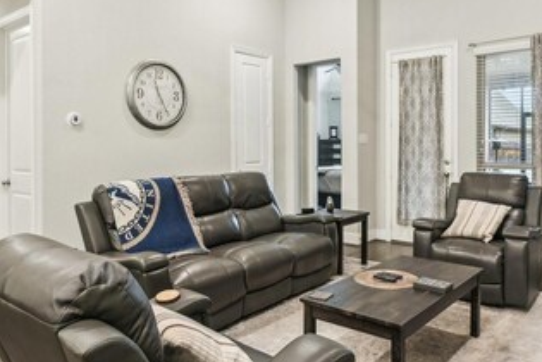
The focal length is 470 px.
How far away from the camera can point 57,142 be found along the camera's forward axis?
4182 millimetres

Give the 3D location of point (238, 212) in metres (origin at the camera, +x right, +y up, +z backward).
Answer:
(-0.28, -0.27, -4.33)

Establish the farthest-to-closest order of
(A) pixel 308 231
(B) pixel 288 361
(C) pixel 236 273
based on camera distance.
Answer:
(A) pixel 308 231, (C) pixel 236 273, (B) pixel 288 361

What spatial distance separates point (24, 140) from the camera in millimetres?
4461

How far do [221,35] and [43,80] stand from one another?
6.97 feet

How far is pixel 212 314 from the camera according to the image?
3.18m

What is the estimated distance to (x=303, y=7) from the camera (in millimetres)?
6137

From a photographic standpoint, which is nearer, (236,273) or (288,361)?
(288,361)

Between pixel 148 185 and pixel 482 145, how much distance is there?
3.60 metres

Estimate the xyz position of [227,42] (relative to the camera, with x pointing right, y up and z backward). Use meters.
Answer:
(-0.50, 1.67, -5.56)

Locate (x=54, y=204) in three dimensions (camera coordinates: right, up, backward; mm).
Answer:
(-1826, -176, -4194)

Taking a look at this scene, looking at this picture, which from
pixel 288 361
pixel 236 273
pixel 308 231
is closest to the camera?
pixel 288 361

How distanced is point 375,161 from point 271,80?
5.68 feet

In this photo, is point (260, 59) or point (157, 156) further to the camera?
point (260, 59)

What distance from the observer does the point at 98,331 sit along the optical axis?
1.08 metres

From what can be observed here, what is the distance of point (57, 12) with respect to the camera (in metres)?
4.09

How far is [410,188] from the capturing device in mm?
5745

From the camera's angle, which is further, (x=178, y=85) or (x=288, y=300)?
(x=178, y=85)

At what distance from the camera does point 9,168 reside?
473 centimetres

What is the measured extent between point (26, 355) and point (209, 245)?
102 inches

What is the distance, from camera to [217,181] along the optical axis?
430cm

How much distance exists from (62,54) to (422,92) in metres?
3.89

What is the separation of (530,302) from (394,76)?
3221 mm
